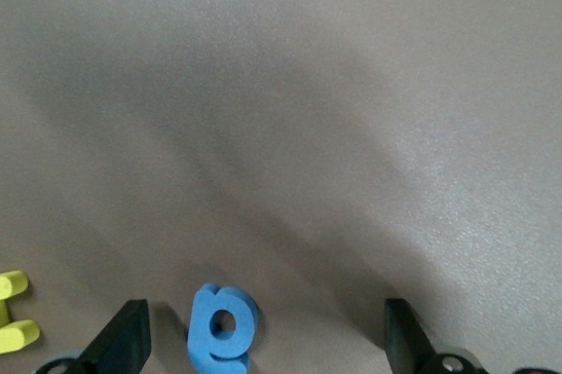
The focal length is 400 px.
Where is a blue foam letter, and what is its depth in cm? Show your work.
Pixel: (216, 349)
Endpoints: (189, 328), (253, 339)
Apparent size = √((253 − 189)² + (339 − 328)²) = 65 px
Physical size ≈ 2.4 cm
Distance from the camera = focal length × physical size / apparent size = 400 × 2.4 / 65 = 14.8 cm
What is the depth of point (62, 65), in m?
0.153
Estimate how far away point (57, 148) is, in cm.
15.4
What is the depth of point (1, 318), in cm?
15.5
